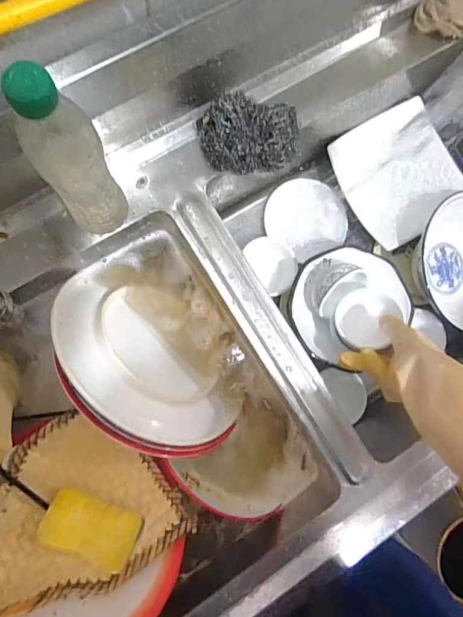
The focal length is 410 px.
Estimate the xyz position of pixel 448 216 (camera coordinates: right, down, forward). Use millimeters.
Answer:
(376, -159, 713)

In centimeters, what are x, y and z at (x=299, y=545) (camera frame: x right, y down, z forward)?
(8.1, 28.0, 48.5)

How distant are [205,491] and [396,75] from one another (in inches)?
25.03

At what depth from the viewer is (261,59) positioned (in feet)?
1.612

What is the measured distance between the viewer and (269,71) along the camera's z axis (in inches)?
20.45

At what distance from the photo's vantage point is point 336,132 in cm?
64.7

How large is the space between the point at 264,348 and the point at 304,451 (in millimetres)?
177

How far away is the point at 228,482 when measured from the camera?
547 mm

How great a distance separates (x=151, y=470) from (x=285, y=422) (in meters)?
0.187

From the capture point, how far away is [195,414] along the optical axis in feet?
1.707

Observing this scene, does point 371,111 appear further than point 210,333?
Yes

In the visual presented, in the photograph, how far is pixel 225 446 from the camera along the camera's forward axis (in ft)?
1.821

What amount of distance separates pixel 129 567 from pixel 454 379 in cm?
41.8

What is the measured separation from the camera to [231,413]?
55.6 centimetres

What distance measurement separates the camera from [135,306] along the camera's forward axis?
56.0 centimetres

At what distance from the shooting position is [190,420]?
1.692ft

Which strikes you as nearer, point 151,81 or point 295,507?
point 151,81

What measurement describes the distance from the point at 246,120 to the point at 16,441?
0.474 m

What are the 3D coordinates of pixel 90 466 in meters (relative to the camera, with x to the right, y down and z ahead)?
(-0.179, 0.200, 0.519)

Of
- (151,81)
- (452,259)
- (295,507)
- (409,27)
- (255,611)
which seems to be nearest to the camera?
(151,81)

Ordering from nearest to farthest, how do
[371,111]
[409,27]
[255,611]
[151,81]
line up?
[151,81] < [255,611] < [409,27] < [371,111]

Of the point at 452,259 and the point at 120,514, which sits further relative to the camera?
the point at 452,259

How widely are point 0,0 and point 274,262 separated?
0.504m
